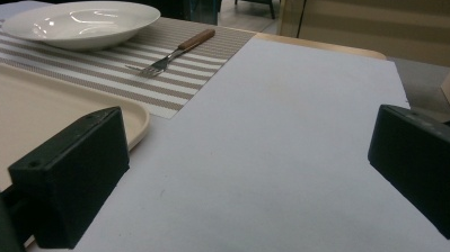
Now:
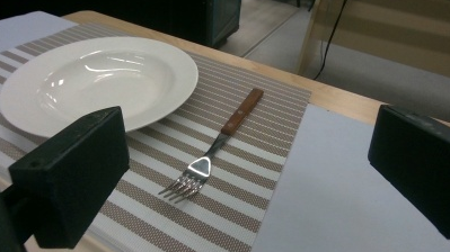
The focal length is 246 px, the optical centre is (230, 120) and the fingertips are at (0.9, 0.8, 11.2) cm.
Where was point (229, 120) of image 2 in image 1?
[184, 42]
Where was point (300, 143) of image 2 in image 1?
[242, 55]
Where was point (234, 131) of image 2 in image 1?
[189, 49]
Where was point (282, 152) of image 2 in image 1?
[225, 58]
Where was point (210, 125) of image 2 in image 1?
[169, 48]
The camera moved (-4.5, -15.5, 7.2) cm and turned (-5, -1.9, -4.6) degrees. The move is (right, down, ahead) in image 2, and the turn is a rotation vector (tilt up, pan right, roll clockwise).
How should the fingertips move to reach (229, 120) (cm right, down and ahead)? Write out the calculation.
Same point in image 1: (184, 42)
Lens distortion: small
Without the rotation = (184, 42) rotated by (5, 1.9, 4.6) degrees = (198, 15)
Parallax in y = 15 - 120 = -105 px
Pixels from centre = 15 - 120 = -105 px
Depth = (focal length * move down - pixels from centre * move ahead) / parallax = (246 * (-15.5) - (-105) * 7.2) / (-105) = (-3813 - (-756)) / (-105) = -3057 / (-105) = 29.1 cm
Right of the camera = (x - centre x) * depth / focal length = (229 - 230) * 29.1 / 246 = -0.1 cm
Down from the camera = (y - centre y) * depth / focal length = (120 - 120) * 29.1 / 246 = 0.0 cm
From the fingertips = (right, down, depth) - fingertips = (-0.1, 0.0, 29.1) - (0.9, 0.8, 11.2) = (-1.0, -0.8, 17.9) cm
Would the fingertips close on that exact spot? no
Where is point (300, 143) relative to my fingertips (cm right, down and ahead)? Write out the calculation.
Same point in image 1: (242, 55)
Lens distortion: small
Without the rotation = (242, 55) rotated by (5, 1.9, 4.6) degrees = (257, 33)
Parallax in y = 33 - 143 = -110 px
Pixels from centre = 33 - 120 = -87 px
Depth = (focal length * move down - pixels from centre * move ahead) / parallax = (246 * (-15.5) - (-87) * 7.2) / (-110) = (-3813 - (-626.4)) / (-110) = -3186.6 / (-110) = 29.0 cm
Right of the camera = (x - centre x) * depth / focal length = (300 - 230) * 29.0 / 246 = 8.3 cm
Down from the camera = (y - centre y) * depth / focal length = (143 - 120) * 29.0 / 246 = 2.7 cm
From the fingertips = (right, down, depth) - fingertips = (8.3, 2.7, 29.0) - (0.9, 0.8, 11.2) = (7.4, 1.9, 17.8) cm
Would the fingertips close on that exact spot? no
